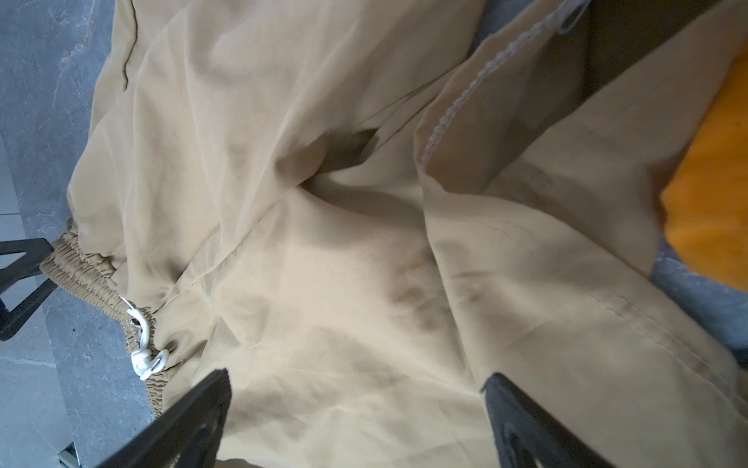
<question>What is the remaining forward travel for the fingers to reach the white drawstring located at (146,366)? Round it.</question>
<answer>14 centimeters.</answer>
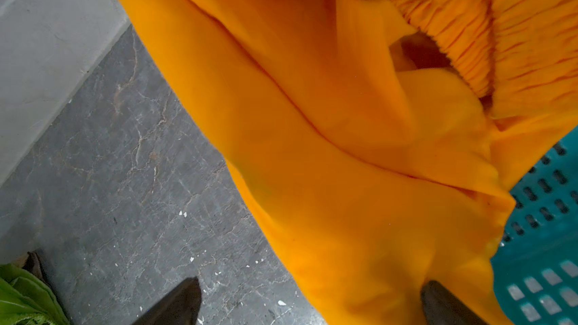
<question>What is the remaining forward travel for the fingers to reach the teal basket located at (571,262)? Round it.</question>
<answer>3 centimeters.</answer>
